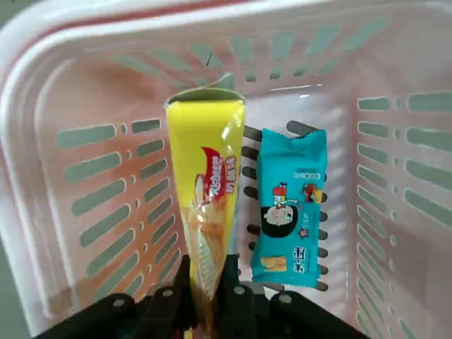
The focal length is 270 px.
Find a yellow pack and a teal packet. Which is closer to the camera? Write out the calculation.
Yellow pack: pixel (205, 128), depth ~ 11.5 cm
Teal packet: pixel (291, 164), depth ~ 20.7 cm
Compare the depths: 11.5 < 20.7
Closer to the camera: yellow pack
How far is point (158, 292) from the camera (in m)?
0.108
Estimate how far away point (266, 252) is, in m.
0.219
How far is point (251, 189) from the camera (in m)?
0.247
